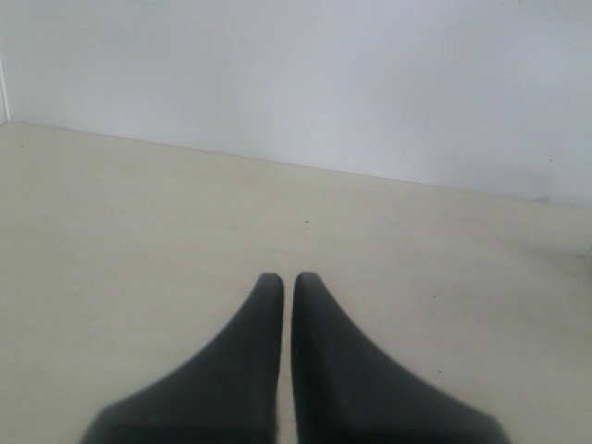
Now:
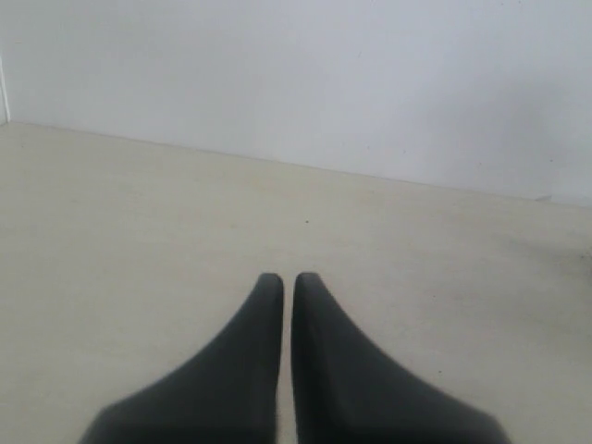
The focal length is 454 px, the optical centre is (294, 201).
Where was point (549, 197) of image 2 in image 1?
[549, 197]
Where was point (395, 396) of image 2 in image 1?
on the gripper
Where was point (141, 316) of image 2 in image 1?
[140, 316]
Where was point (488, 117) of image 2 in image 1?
[488, 117]
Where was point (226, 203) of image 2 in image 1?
[225, 203]
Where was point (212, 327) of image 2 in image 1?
[211, 327]
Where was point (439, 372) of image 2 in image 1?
[439, 372]
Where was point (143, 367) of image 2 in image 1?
[143, 367]
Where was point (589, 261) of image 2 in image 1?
[589, 261]
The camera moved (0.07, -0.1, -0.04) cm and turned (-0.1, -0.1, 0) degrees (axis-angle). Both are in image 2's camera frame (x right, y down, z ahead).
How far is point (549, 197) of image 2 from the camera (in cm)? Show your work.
Same point in image 1: (549, 197)
Lens distortion: small
Without the rotation = (549, 197) rotated by (0.1, 0.1, 0) degrees = (550, 196)
Shift in x = 550 - 549 = 1 px, too small to triangulate
Estimated depth ≈ 70.8 cm
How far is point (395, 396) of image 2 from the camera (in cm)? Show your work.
Same point in image 1: it moves with the camera, so can't triangulate
Estimated depth ≈ 6.2 cm
